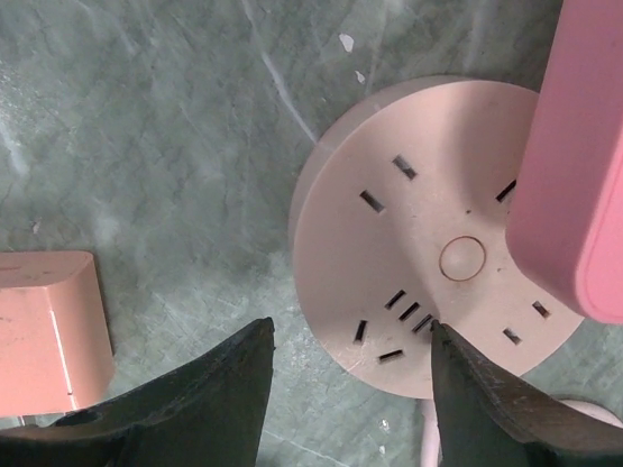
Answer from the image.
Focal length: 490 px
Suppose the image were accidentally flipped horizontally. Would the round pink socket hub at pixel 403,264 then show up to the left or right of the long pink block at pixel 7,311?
left
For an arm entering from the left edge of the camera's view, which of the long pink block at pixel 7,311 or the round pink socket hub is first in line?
the long pink block
